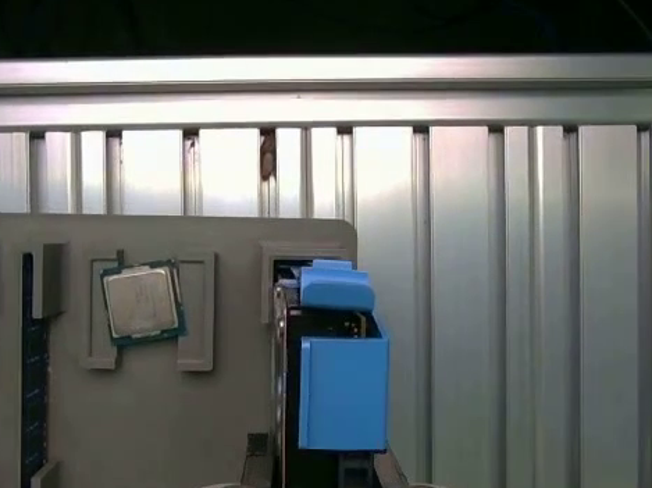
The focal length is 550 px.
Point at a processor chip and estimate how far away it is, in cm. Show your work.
Pixel: (143, 303)
Opposite edges: (137, 264), (149, 339)
Span in pixels = √((149 − 137)² + (339 − 264)²) = 76 px
Actual span ≈ 3.7 cm
Distance = focal length × actual span / span in pixels = 550 × 3.7 / 76 = 26.8 cm
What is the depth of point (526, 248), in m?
0.29
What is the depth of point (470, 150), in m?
0.29
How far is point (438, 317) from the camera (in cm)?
28.9
